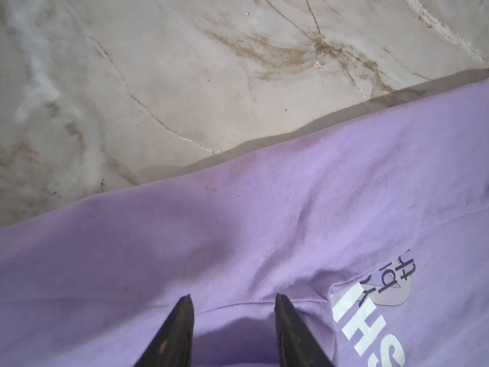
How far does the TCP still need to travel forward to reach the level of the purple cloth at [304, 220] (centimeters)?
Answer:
Roughly 5.7 centimeters
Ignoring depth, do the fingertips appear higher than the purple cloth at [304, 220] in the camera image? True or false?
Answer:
False
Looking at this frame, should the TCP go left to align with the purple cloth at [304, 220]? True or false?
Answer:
False
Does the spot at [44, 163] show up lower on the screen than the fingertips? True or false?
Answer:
False
